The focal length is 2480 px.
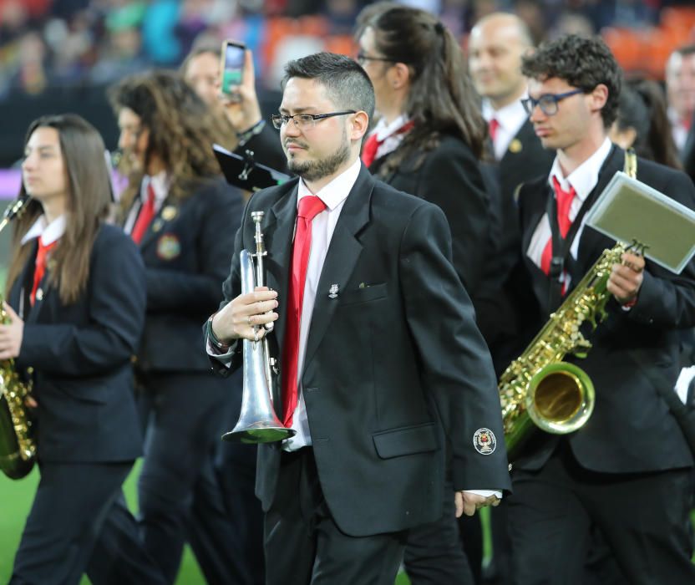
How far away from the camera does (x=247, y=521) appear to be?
12.4 meters

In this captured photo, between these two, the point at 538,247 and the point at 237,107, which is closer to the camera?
the point at 538,247

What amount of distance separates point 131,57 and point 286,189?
89.3 ft

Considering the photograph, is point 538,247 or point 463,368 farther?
point 538,247

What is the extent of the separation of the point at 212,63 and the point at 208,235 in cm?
332

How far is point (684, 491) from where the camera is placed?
901 centimetres

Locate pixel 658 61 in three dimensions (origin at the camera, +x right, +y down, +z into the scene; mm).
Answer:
(4167, -3093, 33219)

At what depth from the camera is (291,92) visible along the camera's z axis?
7.54m

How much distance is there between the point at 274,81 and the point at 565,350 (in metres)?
24.0

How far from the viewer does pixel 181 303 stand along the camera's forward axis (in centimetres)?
1186

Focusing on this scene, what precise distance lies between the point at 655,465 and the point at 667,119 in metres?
4.54

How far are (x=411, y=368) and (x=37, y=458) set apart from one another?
9.37 ft

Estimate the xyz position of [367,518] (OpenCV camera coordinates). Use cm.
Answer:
(6, 66, 727)

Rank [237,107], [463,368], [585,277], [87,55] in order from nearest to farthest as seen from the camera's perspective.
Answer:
[463,368], [585,277], [237,107], [87,55]

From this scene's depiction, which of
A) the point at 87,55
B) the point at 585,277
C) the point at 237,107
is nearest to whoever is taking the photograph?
the point at 585,277

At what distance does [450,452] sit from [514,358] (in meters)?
0.56

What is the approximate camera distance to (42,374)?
32.4 ft

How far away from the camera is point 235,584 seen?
11734mm

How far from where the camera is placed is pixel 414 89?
10.4 m

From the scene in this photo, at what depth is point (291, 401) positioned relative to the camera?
7.56 m

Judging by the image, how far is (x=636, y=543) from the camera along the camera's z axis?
8836 mm

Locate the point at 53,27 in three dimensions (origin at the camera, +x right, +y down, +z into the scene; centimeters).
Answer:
(-447, -403, 3769)

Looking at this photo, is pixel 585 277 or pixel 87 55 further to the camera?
pixel 87 55
